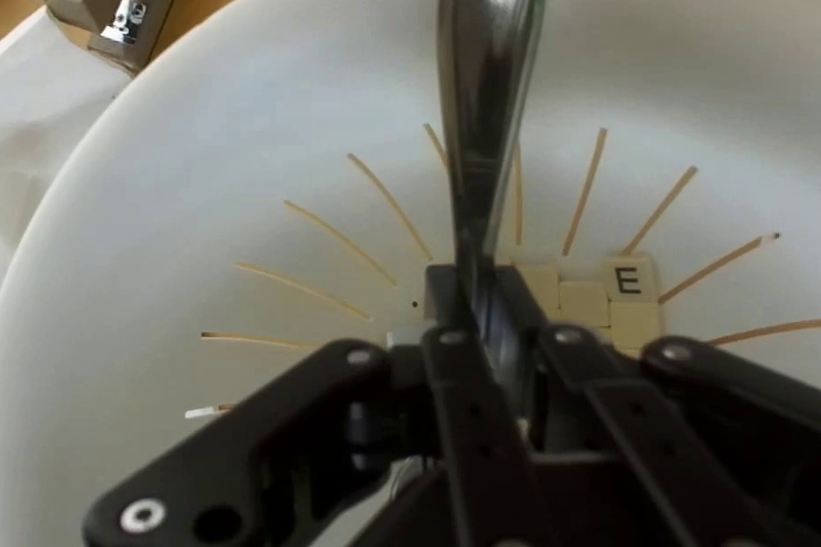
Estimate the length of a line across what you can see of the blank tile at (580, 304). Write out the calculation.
True span ≈ 1.8 cm
Endpoints: (560, 304), (607, 304)
Span in pixels = 607 − 560 = 47 px
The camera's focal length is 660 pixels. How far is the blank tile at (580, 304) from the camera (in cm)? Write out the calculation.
Distance from the camera = focal length × true span / span in pixels = 660 × 1.8 / 47 = 25.3 cm
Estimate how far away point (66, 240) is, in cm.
18.0
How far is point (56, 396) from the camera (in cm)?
18.4
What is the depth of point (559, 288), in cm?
26.1
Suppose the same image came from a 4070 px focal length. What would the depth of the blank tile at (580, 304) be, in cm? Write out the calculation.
Distance from the camera = focal length × true span / span in pixels = 4070 × 1.8 / 47 = 155.9 cm
